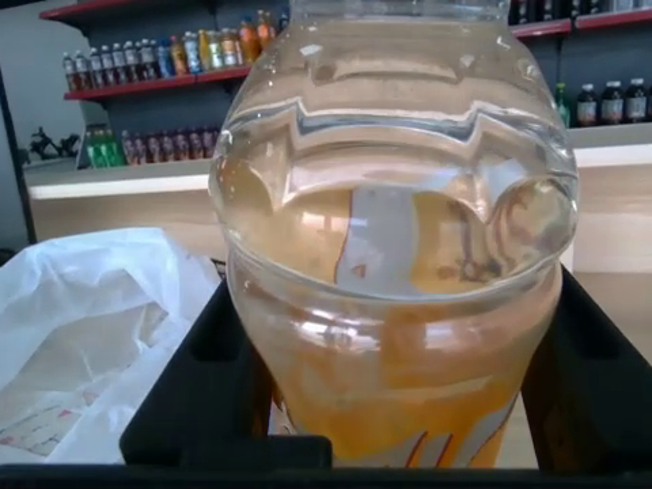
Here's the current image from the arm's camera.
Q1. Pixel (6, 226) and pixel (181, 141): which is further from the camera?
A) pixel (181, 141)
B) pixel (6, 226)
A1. A) pixel (181, 141)

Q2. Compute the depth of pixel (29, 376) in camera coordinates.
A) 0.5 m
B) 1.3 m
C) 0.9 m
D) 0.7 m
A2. A) 0.5 m

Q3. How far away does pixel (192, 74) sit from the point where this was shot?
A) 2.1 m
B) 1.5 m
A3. A) 2.1 m

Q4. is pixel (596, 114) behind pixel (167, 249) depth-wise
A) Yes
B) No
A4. A) Yes

